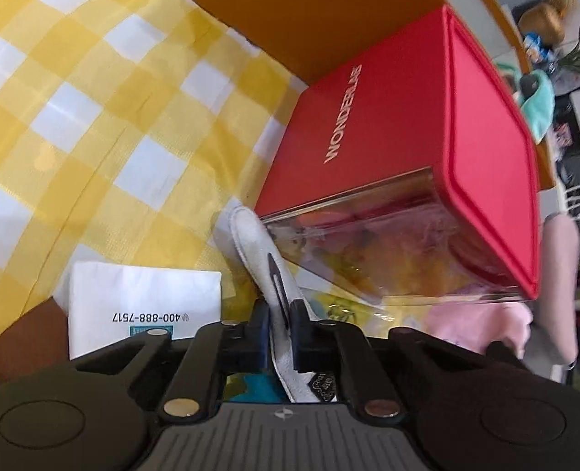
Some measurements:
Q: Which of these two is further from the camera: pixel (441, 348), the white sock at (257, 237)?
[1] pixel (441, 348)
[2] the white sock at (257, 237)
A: 2
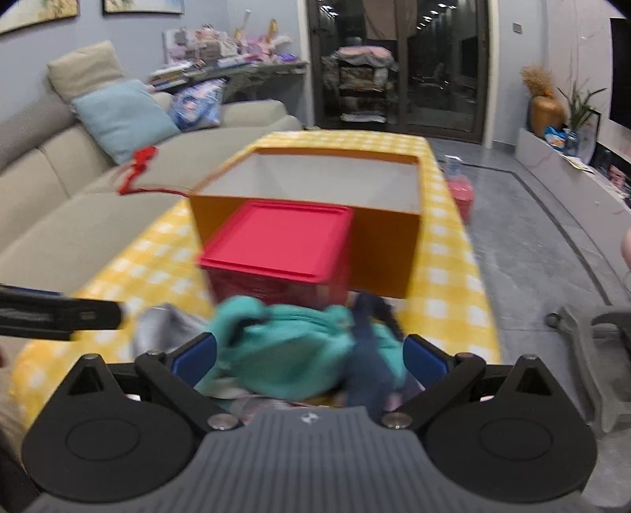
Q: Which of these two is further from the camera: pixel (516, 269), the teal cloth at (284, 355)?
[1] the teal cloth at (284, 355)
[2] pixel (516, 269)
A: 2
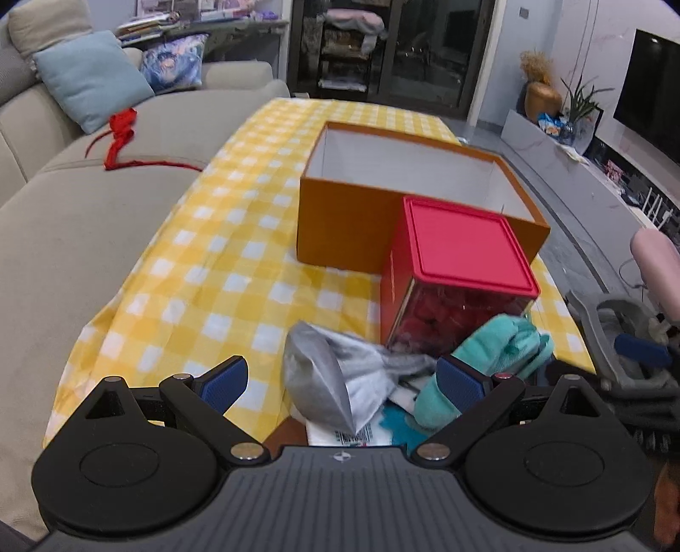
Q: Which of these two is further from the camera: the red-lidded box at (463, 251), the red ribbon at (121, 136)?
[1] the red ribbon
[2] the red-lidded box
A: 1
